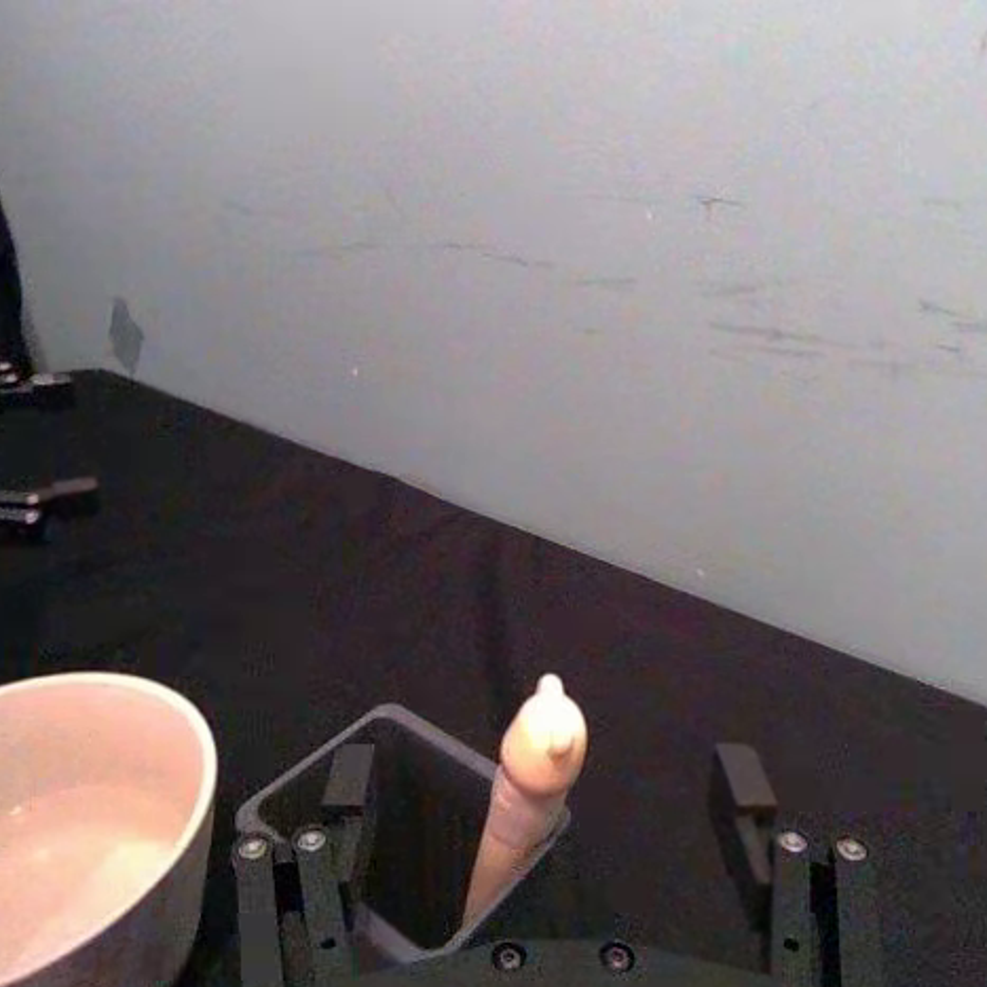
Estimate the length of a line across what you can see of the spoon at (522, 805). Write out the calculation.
True span ≈ 1.4 cm
Edges: (493, 792), (555, 821)
Apparent span = √((555 − 493)² + (821 − 792)²) = 68 px
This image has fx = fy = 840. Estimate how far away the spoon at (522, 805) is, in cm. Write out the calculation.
Depth = focal length × true span / apparent span = 840 × 1.4 / 68 = 17.3 cm
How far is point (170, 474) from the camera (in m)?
0.638
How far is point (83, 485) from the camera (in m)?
0.370
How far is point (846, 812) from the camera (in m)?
0.345
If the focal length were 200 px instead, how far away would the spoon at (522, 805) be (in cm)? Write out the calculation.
Depth = focal length × true span / apparent span = 200 × 1.4 / 68 = 4.1 cm
